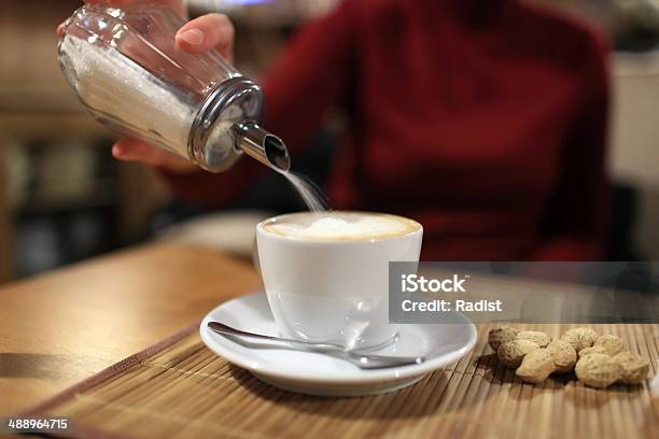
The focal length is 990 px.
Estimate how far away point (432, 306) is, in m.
0.607
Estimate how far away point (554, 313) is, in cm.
65.8
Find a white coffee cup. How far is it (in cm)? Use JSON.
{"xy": [334, 279], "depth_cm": 54.1}
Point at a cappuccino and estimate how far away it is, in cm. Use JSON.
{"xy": [341, 226], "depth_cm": 56.3}
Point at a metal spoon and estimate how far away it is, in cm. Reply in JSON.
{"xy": [320, 348], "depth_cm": 55.7}
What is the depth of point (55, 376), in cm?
55.3
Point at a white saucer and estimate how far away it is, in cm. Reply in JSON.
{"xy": [326, 366], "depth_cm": 53.9}
